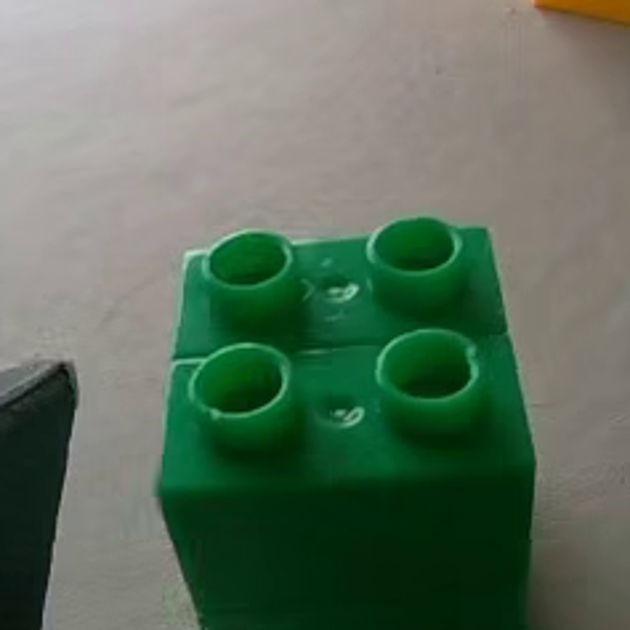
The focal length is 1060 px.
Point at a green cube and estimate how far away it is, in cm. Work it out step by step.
Location: (346, 461)
Opposite edges: (161, 476), (529, 444)
Apparent size = sqrt((529 - 161)**2 + (476 - 444)**2) = 369 px
Actual size ~ 3.2 cm
Depth = focal length * actual size / apparent size = 1060 * 3.2 / 369 = 9.2 cm
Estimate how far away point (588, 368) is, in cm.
14.0
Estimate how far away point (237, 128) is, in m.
0.19
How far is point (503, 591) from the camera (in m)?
0.10
